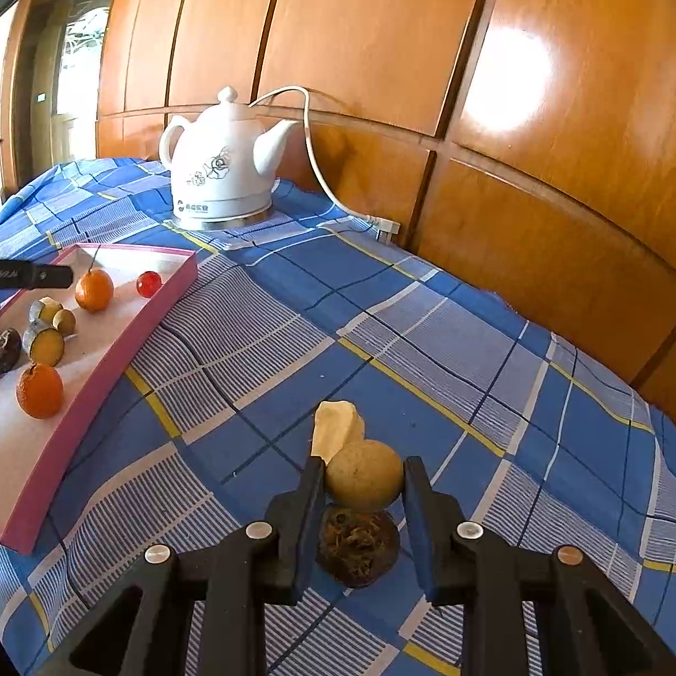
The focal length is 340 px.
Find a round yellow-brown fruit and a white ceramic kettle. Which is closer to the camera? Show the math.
Round yellow-brown fruit: at (365, 474), depth: about 10.7 cm
White ceramic kettle: at (225, 161), depth: about 32.6 cm
Comparison: 10.7 < 32.6
Closer: round yellow-brown fruit
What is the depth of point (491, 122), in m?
0.300
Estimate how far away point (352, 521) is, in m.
0.164
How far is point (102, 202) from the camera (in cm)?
43.1
